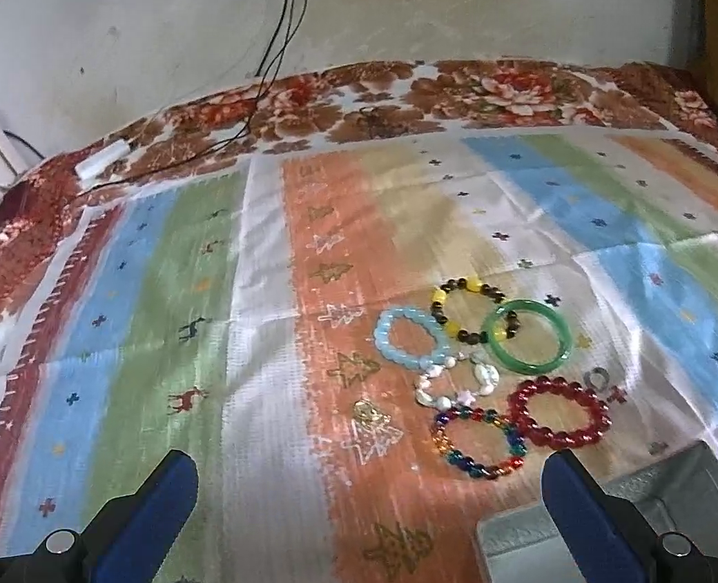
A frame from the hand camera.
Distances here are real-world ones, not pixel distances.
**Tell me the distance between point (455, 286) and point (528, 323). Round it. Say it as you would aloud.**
Eight centimetres

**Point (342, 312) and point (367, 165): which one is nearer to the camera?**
Point (342, 312)

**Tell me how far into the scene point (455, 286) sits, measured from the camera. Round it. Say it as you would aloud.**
Thirty-nine centimetres

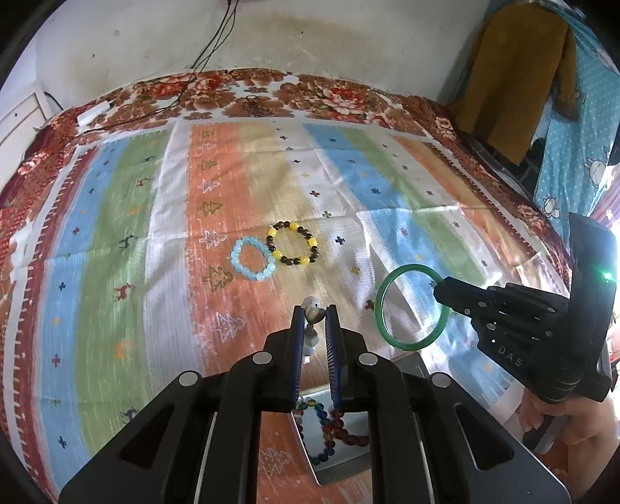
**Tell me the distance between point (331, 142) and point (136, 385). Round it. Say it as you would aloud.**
Sixty-five centimetres

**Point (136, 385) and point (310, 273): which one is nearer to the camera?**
Point (136, 385)

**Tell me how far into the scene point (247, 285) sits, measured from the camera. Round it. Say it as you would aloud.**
Thirty centimetres

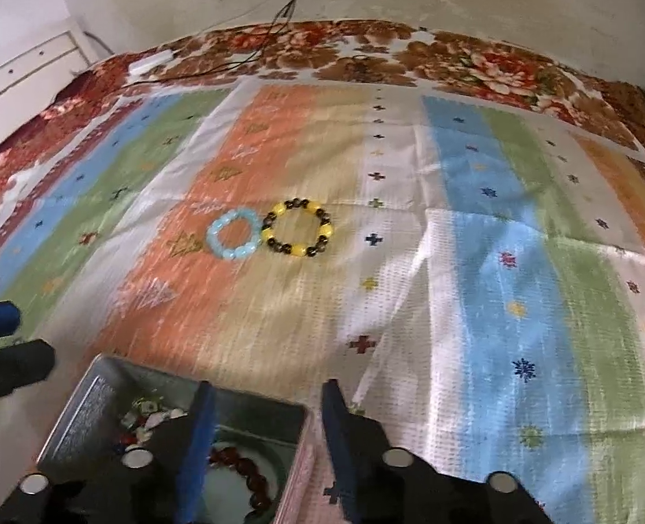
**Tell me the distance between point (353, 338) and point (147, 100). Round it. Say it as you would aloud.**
Seventy-five centimetres

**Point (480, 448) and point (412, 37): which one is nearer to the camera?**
Point (480, 448)

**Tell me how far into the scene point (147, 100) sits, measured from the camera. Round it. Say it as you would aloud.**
Seventy centimetres

